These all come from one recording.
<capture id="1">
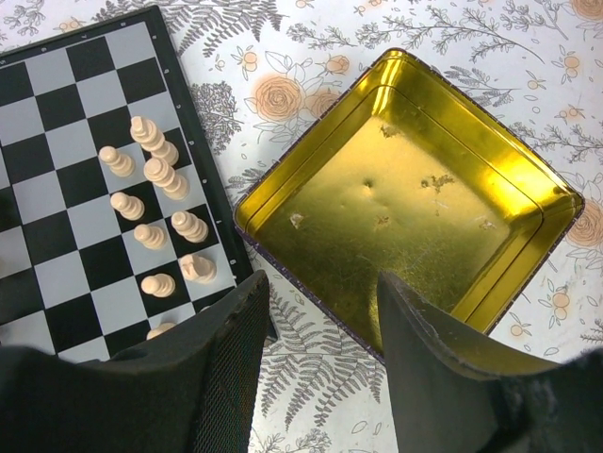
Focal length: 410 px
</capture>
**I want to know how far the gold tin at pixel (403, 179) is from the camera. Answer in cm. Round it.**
31 centimeters

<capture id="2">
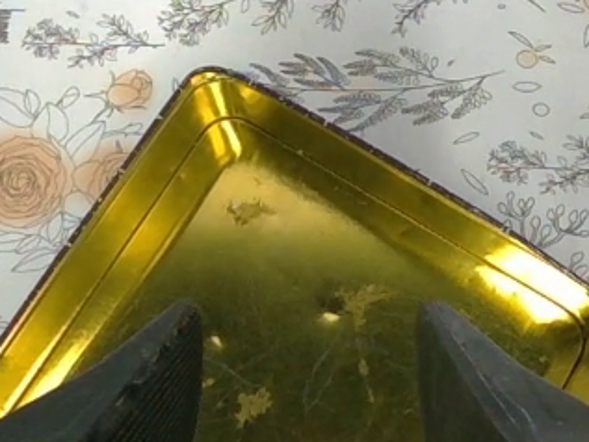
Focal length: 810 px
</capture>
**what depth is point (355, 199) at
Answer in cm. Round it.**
31 centimeters

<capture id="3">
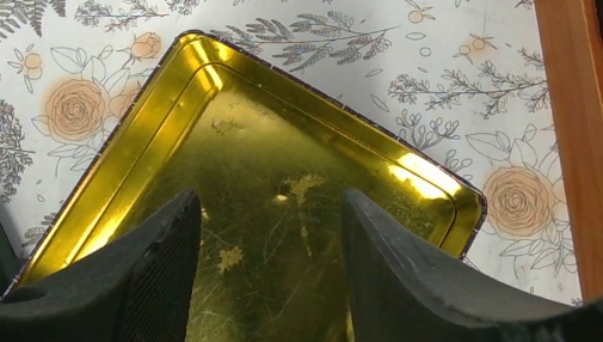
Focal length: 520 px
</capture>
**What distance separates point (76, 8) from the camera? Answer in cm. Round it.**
31 centimeters

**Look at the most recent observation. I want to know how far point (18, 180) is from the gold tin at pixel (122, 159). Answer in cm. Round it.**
8 centimeters

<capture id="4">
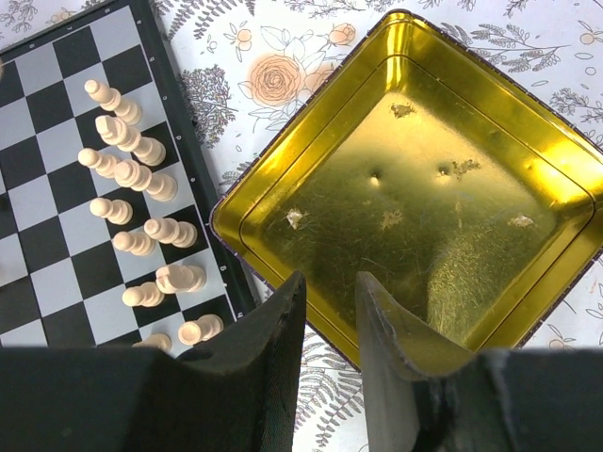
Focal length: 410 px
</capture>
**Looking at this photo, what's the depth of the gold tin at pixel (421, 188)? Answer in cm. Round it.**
26 centimeters

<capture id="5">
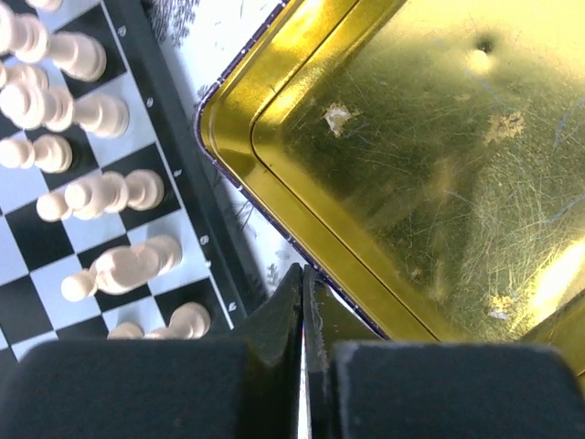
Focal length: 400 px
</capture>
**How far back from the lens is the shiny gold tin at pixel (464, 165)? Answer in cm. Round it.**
16 centimeters

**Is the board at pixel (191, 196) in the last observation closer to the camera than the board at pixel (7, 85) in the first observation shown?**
Yes

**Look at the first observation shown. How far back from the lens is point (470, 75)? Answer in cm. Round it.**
33 centimeters

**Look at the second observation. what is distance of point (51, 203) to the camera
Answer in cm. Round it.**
32 centimeters

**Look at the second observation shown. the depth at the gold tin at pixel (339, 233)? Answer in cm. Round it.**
31 centimeters

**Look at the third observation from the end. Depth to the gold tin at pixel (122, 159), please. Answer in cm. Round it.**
26 centimeters

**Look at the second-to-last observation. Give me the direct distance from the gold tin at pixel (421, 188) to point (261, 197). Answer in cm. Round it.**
10 centimeters

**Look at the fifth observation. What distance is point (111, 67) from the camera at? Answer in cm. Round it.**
17 centimeters

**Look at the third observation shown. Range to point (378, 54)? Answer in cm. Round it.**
31 centimeters

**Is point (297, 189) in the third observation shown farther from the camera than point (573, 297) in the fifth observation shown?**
Yes

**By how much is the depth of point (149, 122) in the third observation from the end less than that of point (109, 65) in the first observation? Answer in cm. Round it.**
5 centimeters

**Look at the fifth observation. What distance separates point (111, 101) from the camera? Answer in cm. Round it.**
17 centimeters

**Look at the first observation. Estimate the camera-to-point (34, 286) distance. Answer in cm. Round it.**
29 centimeters

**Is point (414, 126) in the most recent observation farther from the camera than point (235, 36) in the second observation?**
No

